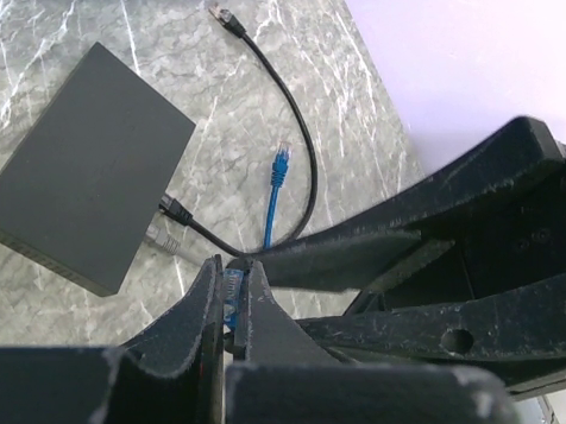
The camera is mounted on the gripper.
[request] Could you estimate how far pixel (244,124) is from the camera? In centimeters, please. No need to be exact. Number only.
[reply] 47
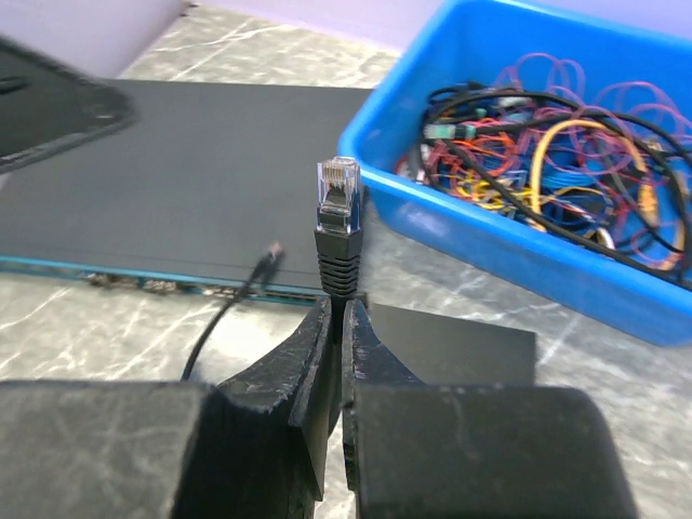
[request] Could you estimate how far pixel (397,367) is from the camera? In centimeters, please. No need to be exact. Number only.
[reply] 9
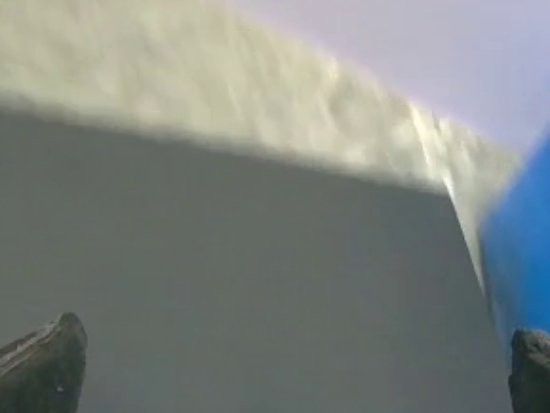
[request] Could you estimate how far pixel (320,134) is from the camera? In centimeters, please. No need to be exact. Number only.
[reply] 50
